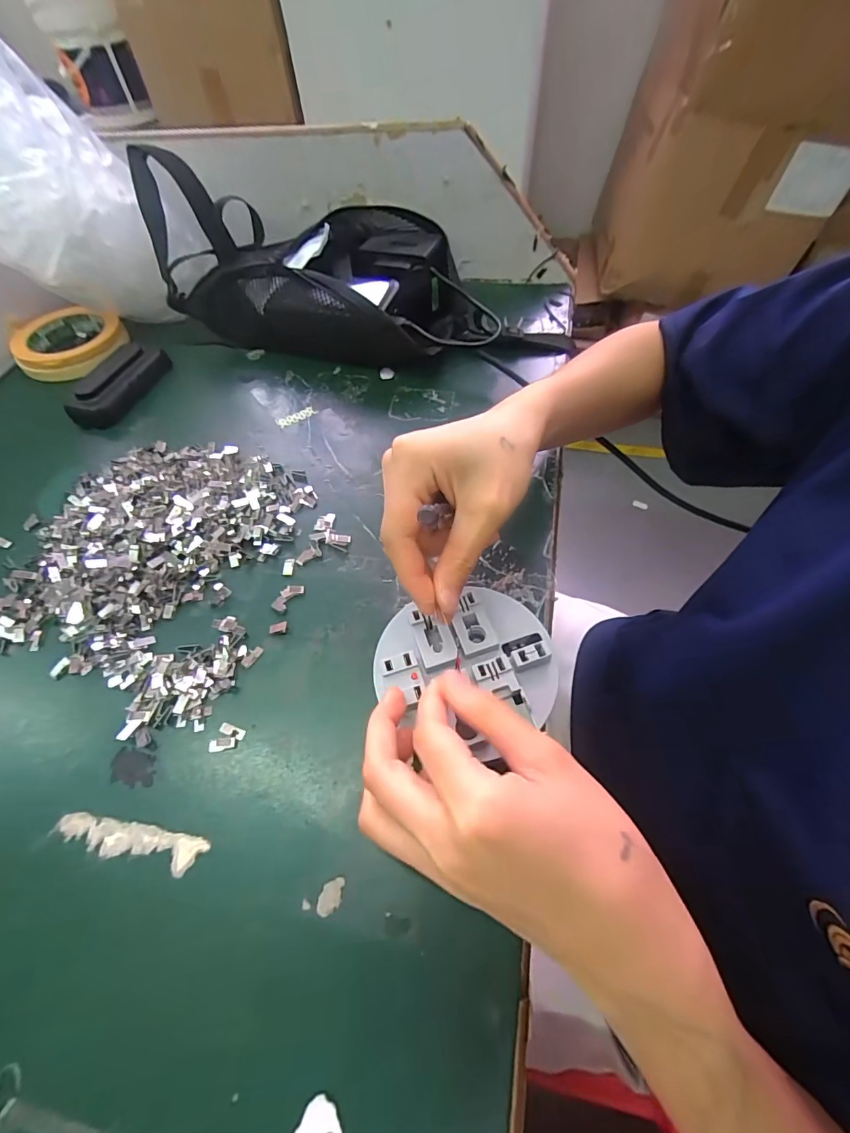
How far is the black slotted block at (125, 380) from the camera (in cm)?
43.9
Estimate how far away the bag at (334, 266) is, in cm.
44.3
